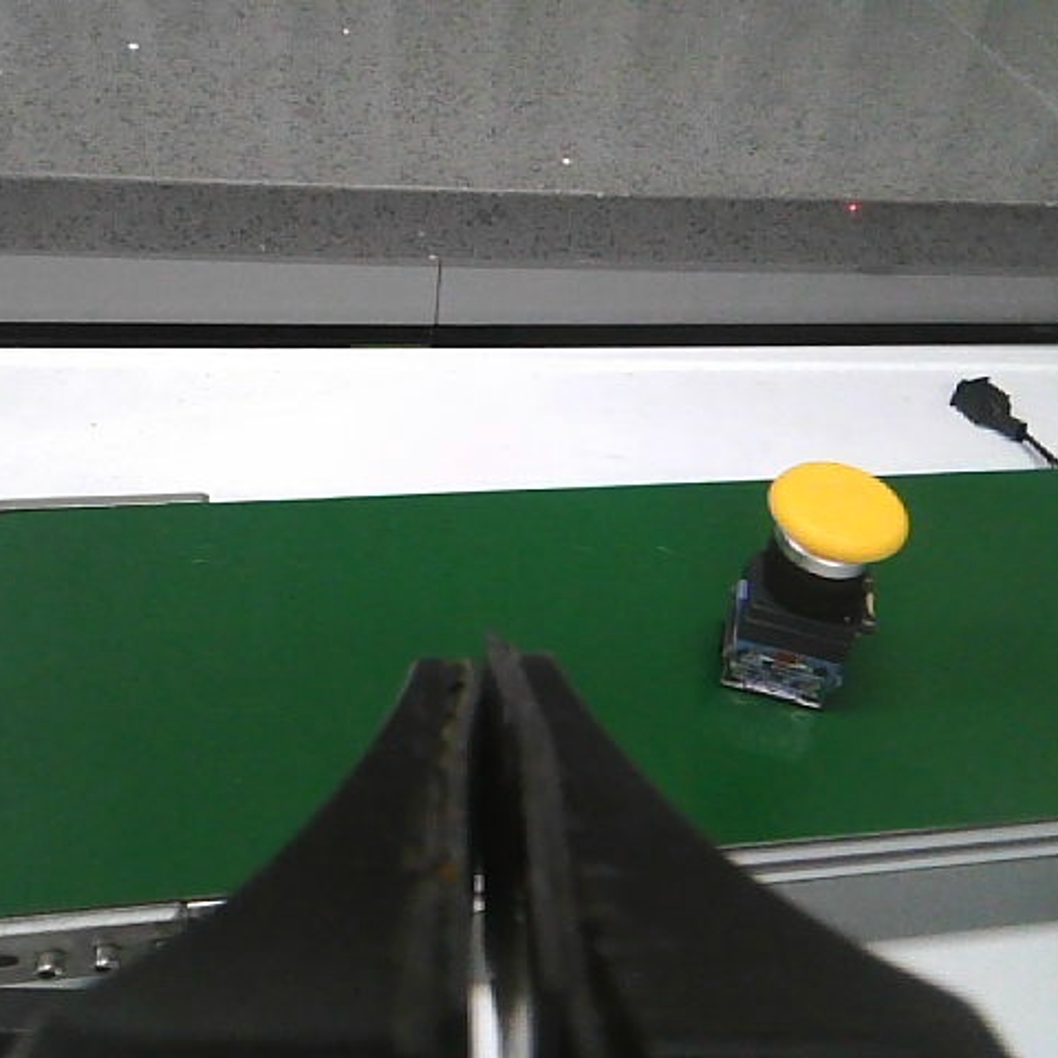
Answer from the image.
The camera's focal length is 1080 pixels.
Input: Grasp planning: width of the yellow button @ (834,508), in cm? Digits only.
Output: 3.7
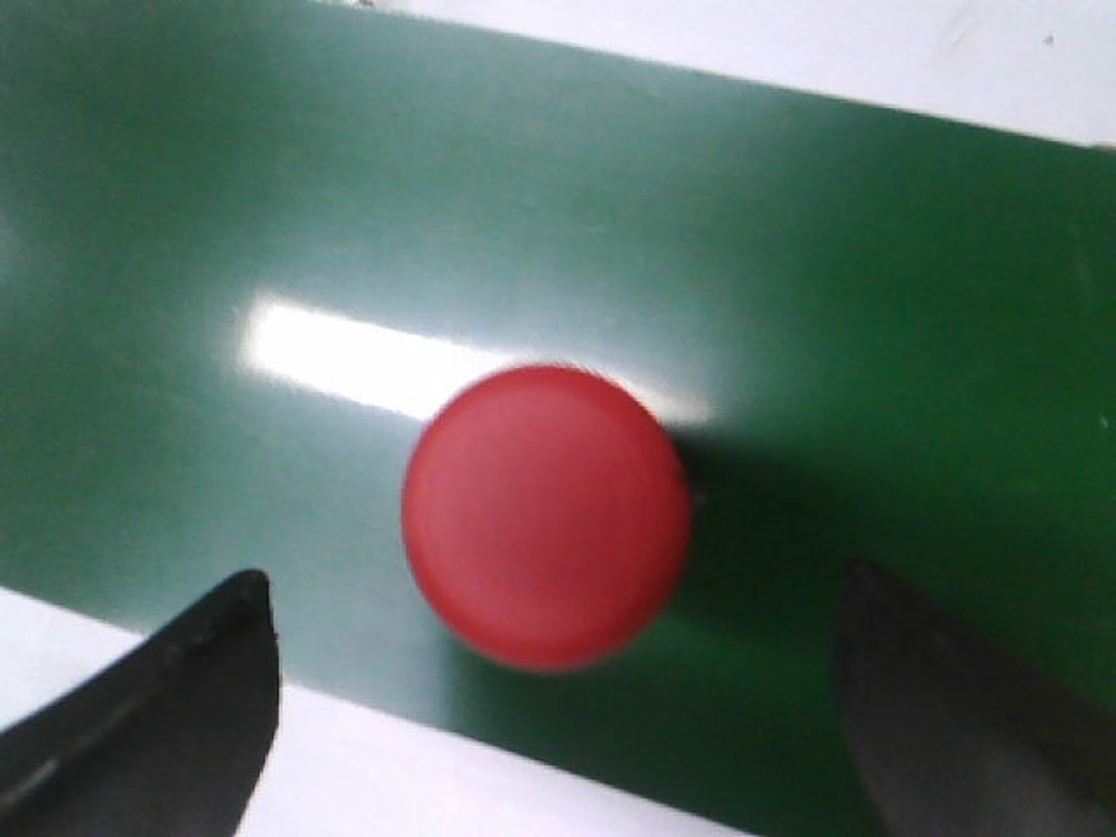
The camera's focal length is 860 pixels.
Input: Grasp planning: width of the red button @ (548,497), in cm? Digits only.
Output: 3.9
